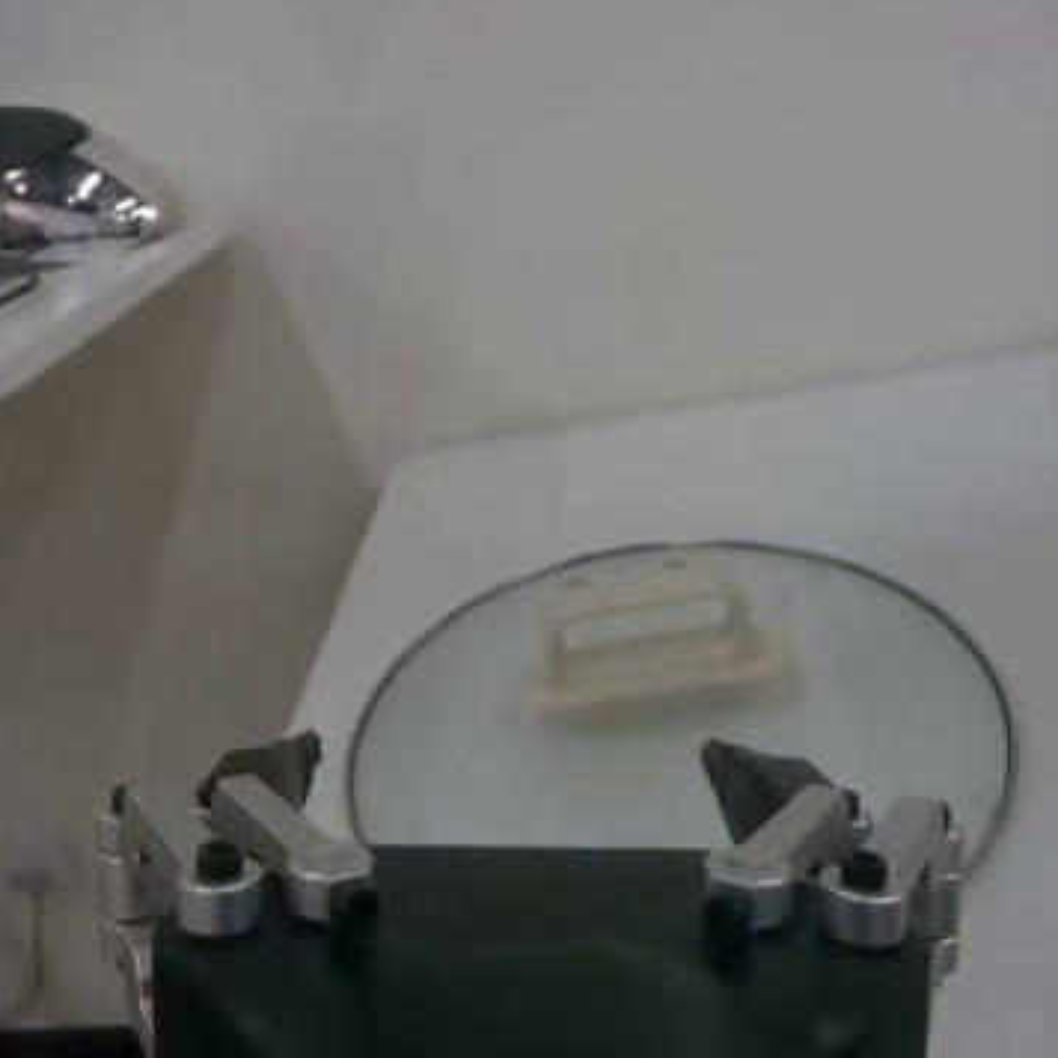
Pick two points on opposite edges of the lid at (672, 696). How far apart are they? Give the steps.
Actual size ≈ 28.4 cm
Opposite edges: (377, 689), (1004, 704)
Size in the image = sqrt((1004 - 377)^2 + (704 - 689)^2) = 627 px
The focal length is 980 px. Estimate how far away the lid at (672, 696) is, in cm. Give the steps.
Depth = focal length * actual size / size in the image = 980 * 28.4 / 627 = 44.4 cm
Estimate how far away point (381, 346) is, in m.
0.73
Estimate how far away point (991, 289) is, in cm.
67.1
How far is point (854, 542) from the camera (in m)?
0.53
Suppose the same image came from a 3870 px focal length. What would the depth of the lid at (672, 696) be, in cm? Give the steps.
Depth = focal length * actual size / size in the image = 3870 * 28.4 / 627 = 175.3 cm
